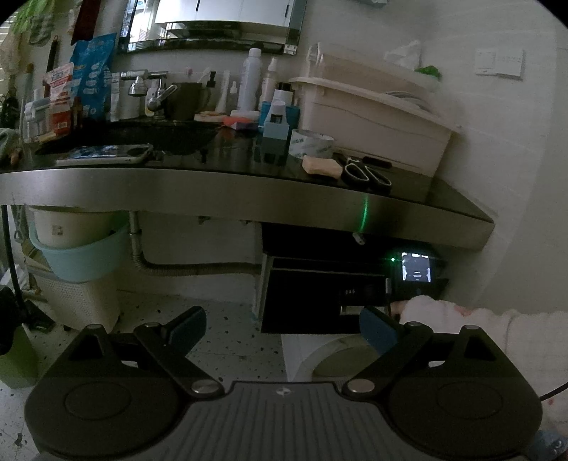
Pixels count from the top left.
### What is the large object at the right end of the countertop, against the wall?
A large plastic storage bin

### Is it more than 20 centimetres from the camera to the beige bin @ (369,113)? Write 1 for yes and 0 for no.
1

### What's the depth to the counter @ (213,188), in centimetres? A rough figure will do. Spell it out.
Thirty-five centimetres

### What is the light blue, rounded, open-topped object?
It is a plastic basin.

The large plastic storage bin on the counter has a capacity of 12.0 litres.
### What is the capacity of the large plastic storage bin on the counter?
The large plastic storage bin has a capacity of 12.0 litres.

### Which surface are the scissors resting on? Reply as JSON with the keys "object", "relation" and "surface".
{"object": "scissors", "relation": "on", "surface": "countertop"}

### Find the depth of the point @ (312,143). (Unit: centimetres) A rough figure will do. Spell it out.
Forty-three centimetres

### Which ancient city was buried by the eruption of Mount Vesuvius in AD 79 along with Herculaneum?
Pompeii

